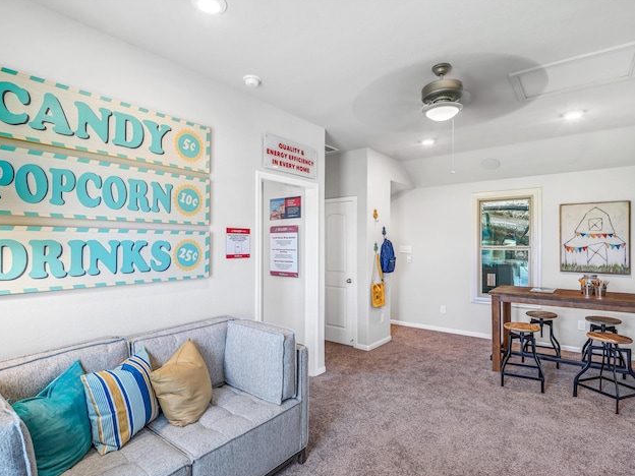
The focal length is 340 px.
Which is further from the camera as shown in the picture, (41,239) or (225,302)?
(225,302)

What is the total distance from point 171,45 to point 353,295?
11.6 ft

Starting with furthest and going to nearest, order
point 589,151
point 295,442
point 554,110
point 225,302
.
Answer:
point 589,151 > point 554,110 > point 225,302 > point 295,442

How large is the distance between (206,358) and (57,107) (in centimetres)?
174

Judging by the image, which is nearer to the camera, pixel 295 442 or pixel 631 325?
pixel 295 442

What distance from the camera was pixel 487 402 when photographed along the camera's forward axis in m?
3.05

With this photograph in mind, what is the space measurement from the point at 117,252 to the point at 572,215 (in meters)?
5.26

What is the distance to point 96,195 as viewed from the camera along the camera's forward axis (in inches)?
80.8

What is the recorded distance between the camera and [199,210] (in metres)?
2.58

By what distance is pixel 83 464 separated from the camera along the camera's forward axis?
1.48 m

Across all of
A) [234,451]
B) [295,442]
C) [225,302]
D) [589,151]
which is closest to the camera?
[234,451]

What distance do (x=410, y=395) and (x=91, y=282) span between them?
2.80 m

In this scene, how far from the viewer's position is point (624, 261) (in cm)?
425

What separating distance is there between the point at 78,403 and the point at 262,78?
244cm

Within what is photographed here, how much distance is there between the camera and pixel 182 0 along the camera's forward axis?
1857 millimetres

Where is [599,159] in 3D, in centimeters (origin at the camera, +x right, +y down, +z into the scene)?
(352, -98, 424)

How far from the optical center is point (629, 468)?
2165 millimetres

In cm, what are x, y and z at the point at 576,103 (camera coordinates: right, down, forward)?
(240, -125, 315)

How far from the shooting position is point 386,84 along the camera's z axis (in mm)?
2810

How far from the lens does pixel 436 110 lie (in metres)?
2.60

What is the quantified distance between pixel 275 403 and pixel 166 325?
3.11 ft

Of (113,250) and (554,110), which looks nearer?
(113,250)

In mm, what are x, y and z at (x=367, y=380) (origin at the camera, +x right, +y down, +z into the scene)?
(524, 1488, 3524)
